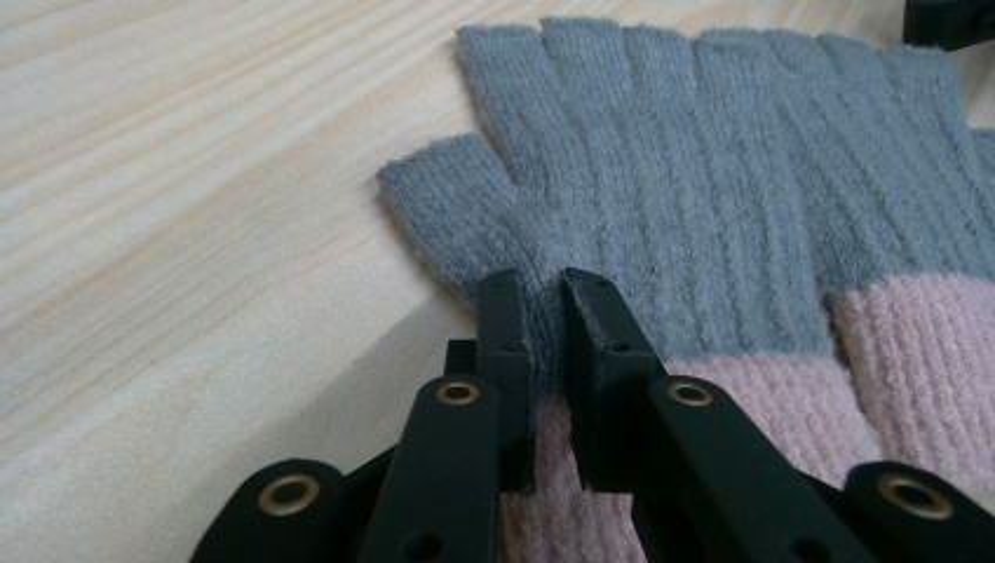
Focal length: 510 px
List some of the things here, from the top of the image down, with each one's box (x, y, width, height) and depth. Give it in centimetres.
black plastic part: [563, 270, 103, 223], 9.1 cm
black plastic part: [474, 270, 61, 223], 9.3 cm
black plastic part: [636, 375, 239, 188], 6.3 cm
black plastic part: [357, 378, 141, 185], 6.3 cm
black plastic part: [192, 460, 158, 103], 6.3 cm
black plastic part: [845, 462, 150, 101], 6.4 cm

